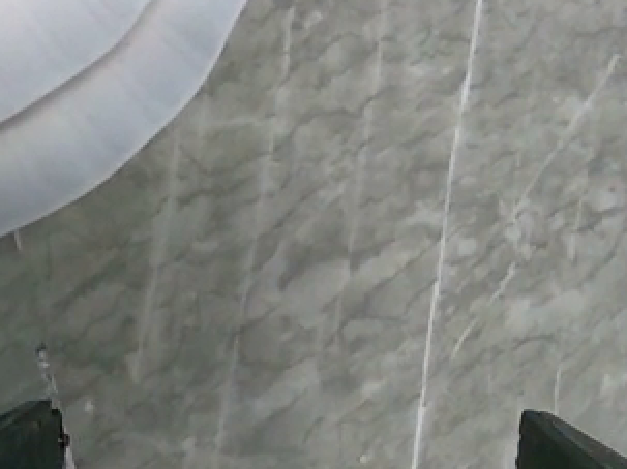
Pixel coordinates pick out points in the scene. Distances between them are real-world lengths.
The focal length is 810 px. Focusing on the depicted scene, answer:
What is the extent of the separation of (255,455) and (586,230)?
174 millimetres

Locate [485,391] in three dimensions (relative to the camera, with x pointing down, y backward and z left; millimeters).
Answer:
(58, -293, -63)

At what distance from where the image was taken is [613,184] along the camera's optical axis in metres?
0.34

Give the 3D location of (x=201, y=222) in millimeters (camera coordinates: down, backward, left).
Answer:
(-3, -223, 30)

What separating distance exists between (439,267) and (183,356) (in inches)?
3.98

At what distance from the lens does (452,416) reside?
0.926 ft

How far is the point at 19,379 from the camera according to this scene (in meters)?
0.19

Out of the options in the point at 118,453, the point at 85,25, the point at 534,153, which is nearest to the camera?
the point at 85,25

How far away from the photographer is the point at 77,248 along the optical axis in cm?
20.3

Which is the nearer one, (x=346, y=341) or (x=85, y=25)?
(x=85, y=25)

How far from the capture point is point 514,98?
0.993ft

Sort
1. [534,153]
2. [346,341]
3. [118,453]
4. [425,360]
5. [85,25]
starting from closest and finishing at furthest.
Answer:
[85,25] → [118,453] → [346,341] → [425,360] → [534,153]

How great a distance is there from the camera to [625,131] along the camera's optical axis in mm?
346

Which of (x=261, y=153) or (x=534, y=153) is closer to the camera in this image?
(x=261, y=153)

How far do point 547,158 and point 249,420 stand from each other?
159mm

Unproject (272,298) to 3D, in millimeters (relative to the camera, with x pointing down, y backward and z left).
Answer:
(19, -237, 12)

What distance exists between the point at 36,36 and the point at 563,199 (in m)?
0.23

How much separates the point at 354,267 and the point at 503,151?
0.266ft

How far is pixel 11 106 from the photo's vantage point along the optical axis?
14.8 cm

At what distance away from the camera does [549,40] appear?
31.5 centimetres

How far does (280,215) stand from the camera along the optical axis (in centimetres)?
23.9
